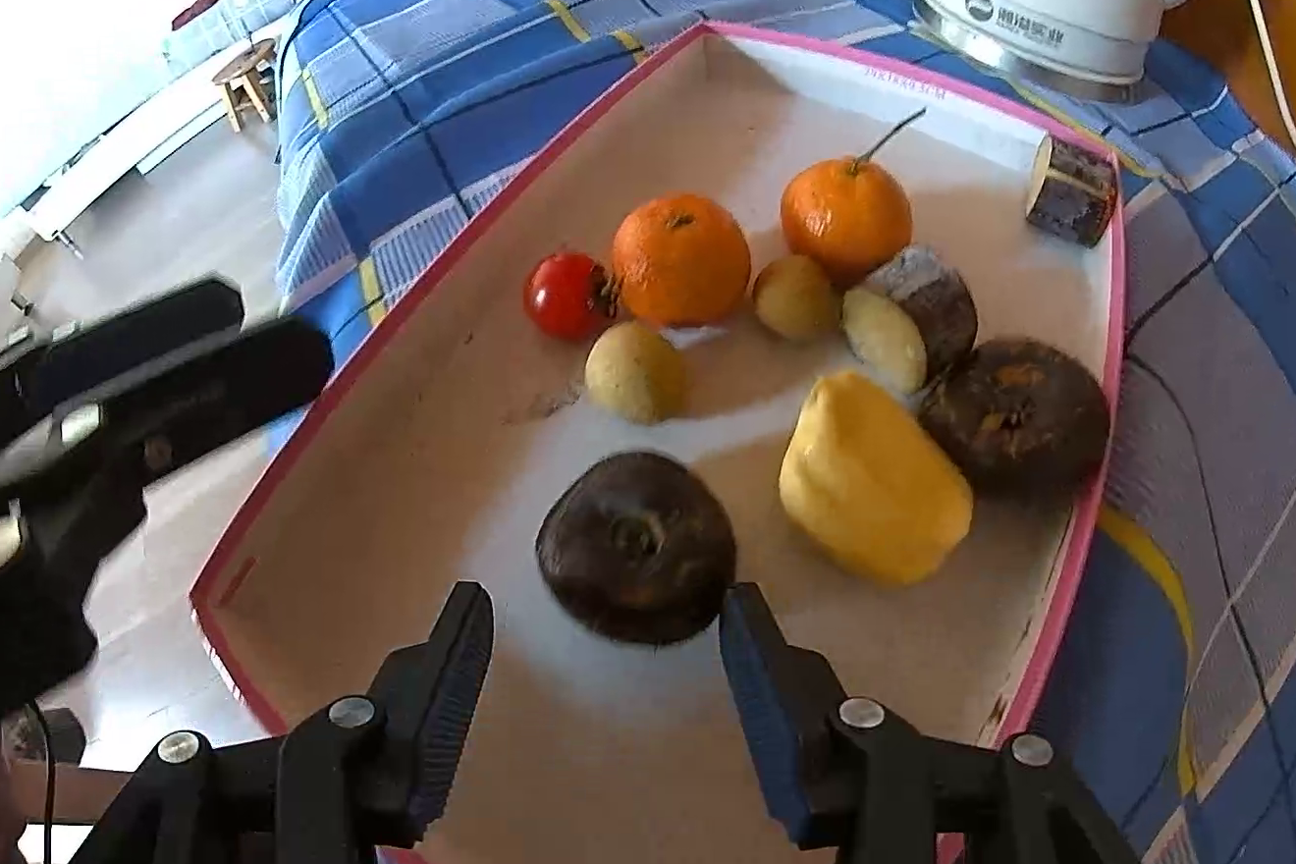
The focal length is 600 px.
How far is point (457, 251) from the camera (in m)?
0.18
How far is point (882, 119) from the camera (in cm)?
20.5
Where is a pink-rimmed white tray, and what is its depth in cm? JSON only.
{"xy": [1100, 477], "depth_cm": 10.3}
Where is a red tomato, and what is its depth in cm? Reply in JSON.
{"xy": [565, 296], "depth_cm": 16.6}
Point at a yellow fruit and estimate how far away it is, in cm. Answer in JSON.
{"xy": [874, 492], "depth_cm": 11.4}
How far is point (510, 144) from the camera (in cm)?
23.8
